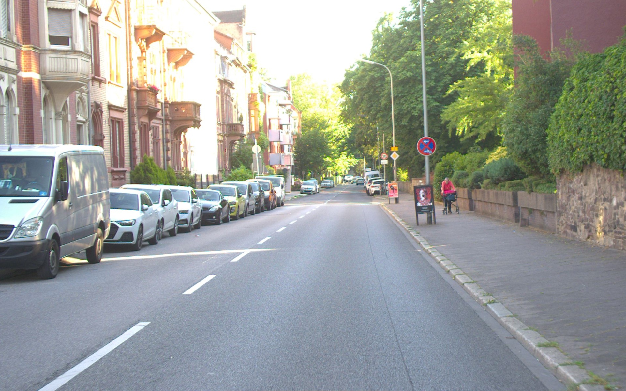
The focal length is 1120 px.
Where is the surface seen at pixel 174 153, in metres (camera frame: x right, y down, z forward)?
(-7.48, -2.08, 61.29)

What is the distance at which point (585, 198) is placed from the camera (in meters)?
22.6

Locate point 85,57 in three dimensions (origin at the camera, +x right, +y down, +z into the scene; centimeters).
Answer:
(-766, -455, 3800)

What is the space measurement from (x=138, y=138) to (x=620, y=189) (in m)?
35.1

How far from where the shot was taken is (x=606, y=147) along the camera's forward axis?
18.9m

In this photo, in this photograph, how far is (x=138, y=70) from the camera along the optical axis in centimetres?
5230

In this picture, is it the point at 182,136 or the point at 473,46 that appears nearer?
the point at 182,136

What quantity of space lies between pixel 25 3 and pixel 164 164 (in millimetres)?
16449

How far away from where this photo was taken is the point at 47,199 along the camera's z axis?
1877 centimetres

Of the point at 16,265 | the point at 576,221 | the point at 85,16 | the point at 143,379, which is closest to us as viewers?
the point at 143,379

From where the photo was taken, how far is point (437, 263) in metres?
20.0

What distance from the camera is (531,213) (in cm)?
3176

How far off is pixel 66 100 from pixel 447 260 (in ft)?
70.2

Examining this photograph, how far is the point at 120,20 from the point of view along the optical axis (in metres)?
48.7

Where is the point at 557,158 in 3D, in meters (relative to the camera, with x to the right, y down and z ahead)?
(5.93, -0.80, 26.83)

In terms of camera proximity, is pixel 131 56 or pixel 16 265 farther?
pixel 131 56

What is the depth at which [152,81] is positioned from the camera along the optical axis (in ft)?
183

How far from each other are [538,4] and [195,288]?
146 feet

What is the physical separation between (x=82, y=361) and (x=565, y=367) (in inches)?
159

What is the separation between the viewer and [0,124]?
3269cm

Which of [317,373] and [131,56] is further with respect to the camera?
[131,56]

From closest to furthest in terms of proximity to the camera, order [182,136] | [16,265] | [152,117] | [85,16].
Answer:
1. [16,265]
2. [85,16]
3. [152,117]
4. [182,136]

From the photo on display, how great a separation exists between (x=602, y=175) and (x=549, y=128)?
5791 mm
